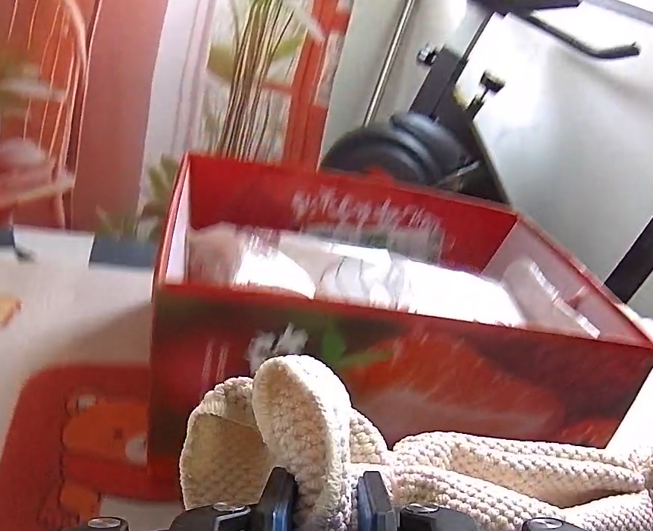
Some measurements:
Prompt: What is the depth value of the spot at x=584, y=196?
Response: Its depth is about 126.9 cm.

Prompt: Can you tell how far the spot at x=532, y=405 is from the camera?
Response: It's roughly 31.1 cm from the lens.

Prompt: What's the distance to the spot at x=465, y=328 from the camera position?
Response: Looks like 27.8 cm.

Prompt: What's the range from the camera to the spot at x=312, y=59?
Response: It's 101.6 cm away.

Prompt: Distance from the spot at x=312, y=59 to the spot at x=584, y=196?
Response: It comes to 72.3 cm.

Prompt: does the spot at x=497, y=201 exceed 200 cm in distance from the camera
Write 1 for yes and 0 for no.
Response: 0

